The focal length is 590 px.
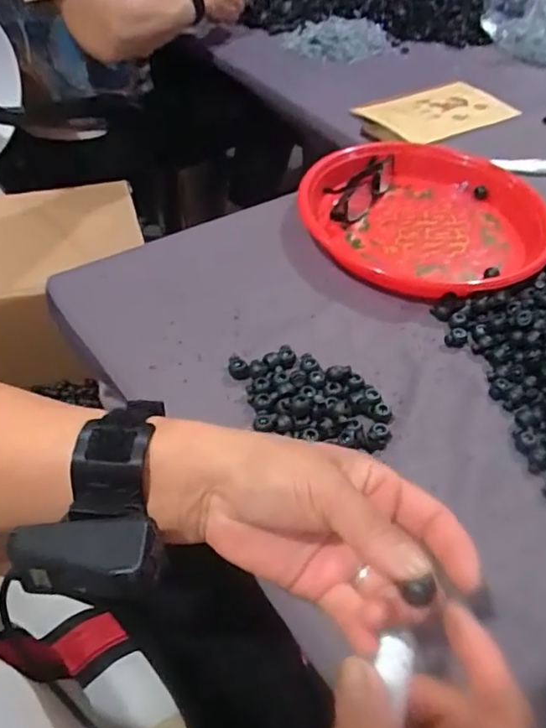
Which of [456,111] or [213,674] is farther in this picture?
[456,111]

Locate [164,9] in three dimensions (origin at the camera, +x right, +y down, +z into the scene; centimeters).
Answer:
(-15.2, -49.8, 88.5)

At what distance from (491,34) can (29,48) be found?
795mm

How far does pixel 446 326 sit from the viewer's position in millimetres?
520

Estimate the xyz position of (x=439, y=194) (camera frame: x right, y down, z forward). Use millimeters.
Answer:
(189, -190, 676)

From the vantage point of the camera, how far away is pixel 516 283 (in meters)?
0.537

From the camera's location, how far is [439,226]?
633mm

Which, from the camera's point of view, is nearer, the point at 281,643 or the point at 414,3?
the point at 281,643

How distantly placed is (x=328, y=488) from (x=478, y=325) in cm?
31.0

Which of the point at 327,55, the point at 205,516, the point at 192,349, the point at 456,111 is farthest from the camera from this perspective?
the point at 327,55

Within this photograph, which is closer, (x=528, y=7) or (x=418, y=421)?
(x=418, y=421)

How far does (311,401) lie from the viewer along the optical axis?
1.434 feet

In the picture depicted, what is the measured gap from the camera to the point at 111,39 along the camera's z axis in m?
0.842

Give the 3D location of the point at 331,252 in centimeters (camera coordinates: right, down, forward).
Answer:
(5.9, -11.1, 59.8)

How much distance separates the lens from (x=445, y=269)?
0.581 metres

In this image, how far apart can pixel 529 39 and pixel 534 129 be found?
0.367 metres

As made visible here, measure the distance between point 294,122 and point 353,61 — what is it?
162 mm

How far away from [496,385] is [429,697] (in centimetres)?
29.2

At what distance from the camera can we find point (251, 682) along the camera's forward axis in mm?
423

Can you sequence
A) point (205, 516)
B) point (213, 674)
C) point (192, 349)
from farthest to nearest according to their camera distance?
point (192, 349), point (213, 674), point (205, 516)

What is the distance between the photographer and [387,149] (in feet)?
2.289

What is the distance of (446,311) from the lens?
0.528m

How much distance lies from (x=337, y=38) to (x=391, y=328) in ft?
2.461
